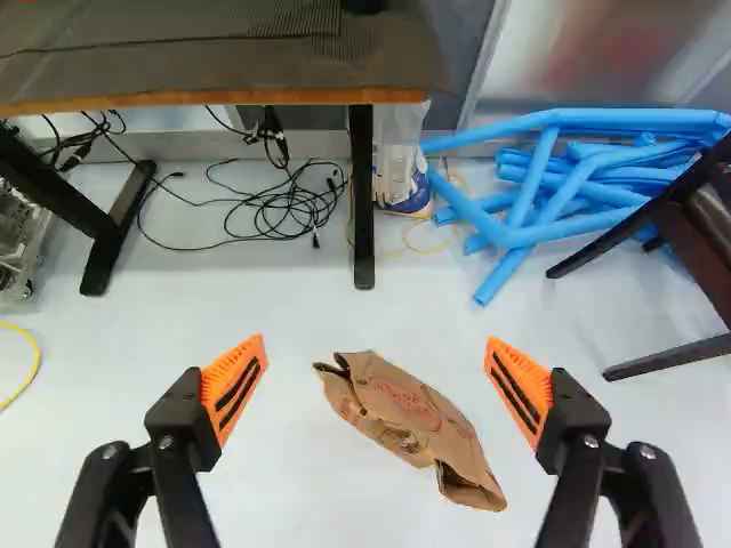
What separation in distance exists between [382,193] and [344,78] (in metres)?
0.625

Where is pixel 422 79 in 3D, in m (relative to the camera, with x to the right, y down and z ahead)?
(0.058, -0.261, 0.344)

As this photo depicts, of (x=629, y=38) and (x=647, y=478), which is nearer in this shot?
(x=647, y=478)

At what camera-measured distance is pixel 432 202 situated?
1037 mm

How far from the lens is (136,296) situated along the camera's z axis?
0.877m

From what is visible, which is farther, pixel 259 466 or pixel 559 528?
pixel 259 466

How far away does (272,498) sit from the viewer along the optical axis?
0.673m

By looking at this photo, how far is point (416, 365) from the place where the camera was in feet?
2.677

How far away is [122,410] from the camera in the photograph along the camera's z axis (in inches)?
29.04

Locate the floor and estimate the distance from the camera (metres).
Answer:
[286,492], 0.678 metres

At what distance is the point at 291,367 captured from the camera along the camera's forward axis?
80.3cm

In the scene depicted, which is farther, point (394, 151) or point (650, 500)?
point (394, 151)

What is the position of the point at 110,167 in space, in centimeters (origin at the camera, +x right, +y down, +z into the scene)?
(-110.7, -49.0, 110.6)

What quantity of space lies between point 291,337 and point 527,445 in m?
0.732

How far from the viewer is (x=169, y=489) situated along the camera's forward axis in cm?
8.8

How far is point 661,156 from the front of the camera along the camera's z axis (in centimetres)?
102.3

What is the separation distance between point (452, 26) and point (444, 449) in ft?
3.632

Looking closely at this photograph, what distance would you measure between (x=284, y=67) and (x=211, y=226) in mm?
824

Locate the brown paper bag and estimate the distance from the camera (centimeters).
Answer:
(411, 416), 51.3 centimeters
